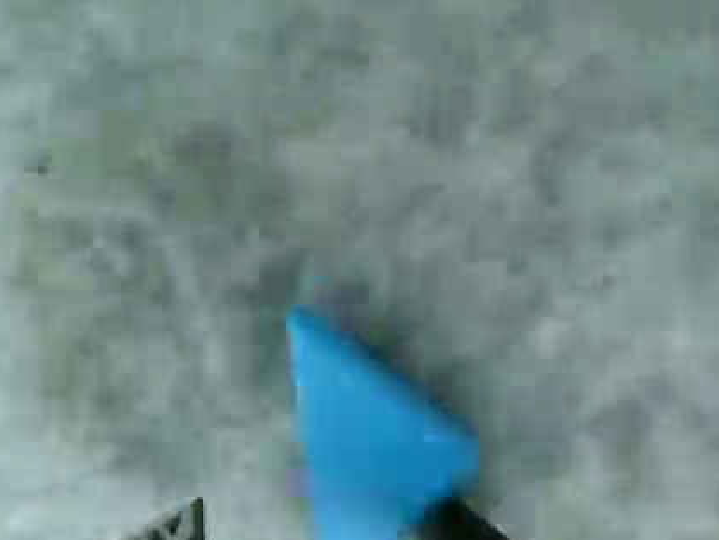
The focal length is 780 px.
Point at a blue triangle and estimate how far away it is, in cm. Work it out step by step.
Position in the image: (371, 449)
Edge pixels: (303, 454), (472, 432)
Apparent size = √((472 - 303)² + (454 - 432)²) = 170 px
Physical size ≈ 2.3 cm
Distance = focal length · physical size / apparent size = 780 · 2.3 / 170 = 10.6 cm
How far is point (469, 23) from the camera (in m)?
0.089
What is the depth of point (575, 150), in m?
0.092
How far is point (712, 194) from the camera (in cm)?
9.1
